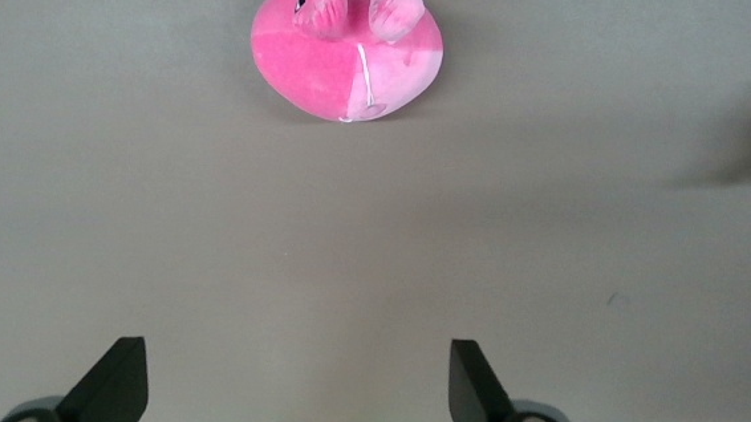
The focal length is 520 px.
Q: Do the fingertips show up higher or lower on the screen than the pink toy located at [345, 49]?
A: lower
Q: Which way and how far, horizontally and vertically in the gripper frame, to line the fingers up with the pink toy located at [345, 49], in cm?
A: 2.3 to the right, 14.7 up
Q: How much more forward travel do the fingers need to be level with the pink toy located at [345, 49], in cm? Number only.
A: 30.4
